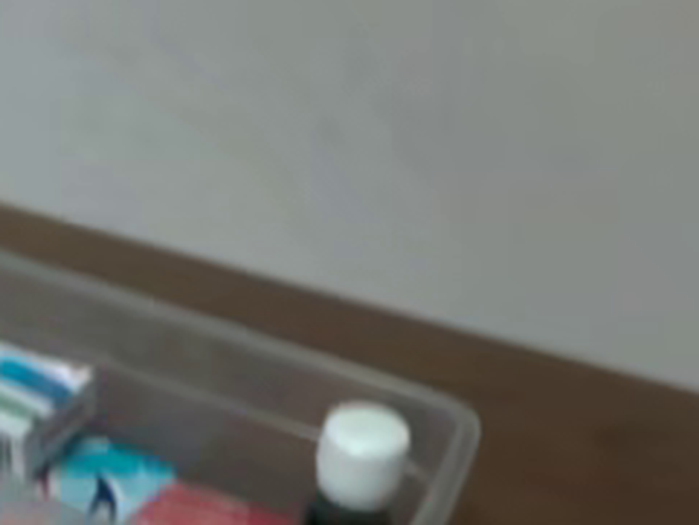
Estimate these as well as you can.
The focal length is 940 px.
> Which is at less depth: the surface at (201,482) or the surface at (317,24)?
The surface at (201,482).
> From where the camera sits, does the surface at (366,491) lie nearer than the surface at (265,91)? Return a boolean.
True
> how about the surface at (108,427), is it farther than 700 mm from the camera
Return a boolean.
False
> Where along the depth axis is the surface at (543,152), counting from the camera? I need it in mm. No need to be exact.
Somewhere near 596 mm.
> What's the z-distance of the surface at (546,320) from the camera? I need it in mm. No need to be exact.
It's about 635 mm away.
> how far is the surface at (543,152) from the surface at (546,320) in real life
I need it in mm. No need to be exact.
It's about 117 mm.
